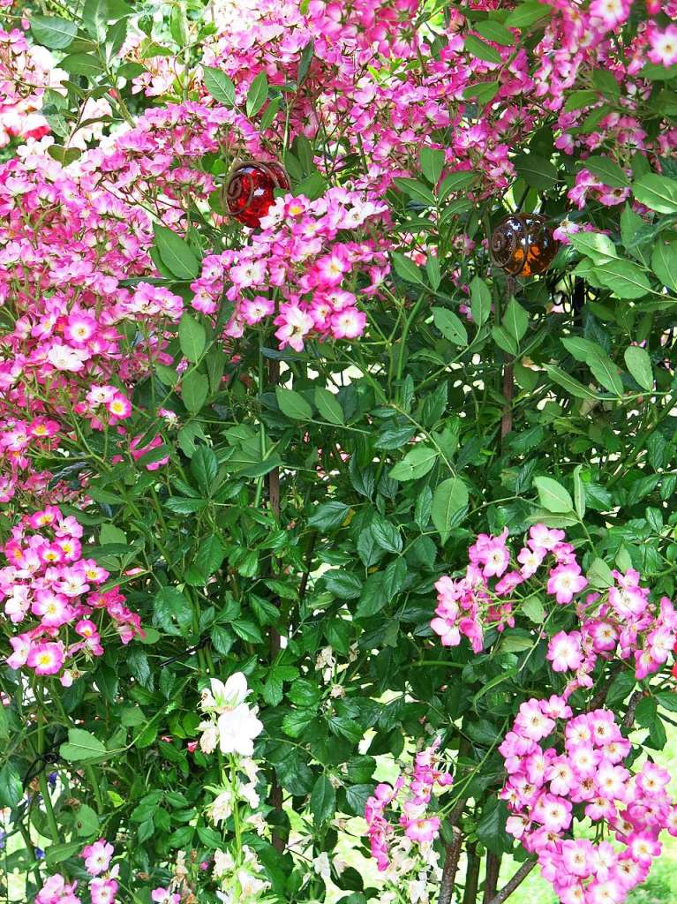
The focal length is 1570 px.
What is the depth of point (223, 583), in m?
1.73
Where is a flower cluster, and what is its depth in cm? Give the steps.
Location: (299, 269)
Opposite edges: (203, 312), (384, 212)
Apparent size = √((384 − 203)² + (312 − 212)²) = 207 px
Actual size ≈ 20.0 cm
Distance from the camera = focal length × actual size ÷ apparent size = 1570 × 20.0 ÷ 207 = 151.7 cm
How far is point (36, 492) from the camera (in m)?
1.70
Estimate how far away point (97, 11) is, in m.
1.62
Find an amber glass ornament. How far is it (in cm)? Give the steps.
Location: (522, 244)
Opposite edges: (490, 246), (556, 243)
Apparent size = √((556 − 490)² + (246 − 243)²) = 66 px
Actual size ≈ 6.8 cm
Distance from the camera = focal length × actual size ÷ apparent size = 1570 × 6.8 ÷ 66 = 161.8 cm
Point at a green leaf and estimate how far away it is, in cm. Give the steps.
Location: (447, 504)
Opposite edges: (442, 541), (456, 478)
Apparent size = √((456 − 442)² + (541 − 478)²) = 65 px
Actual size ≈ 6.4 cm
Distance from the camera = focal length × actual size ÷ apparent size = 1570 × 6.4 ÷ 65 = 154.6 cm
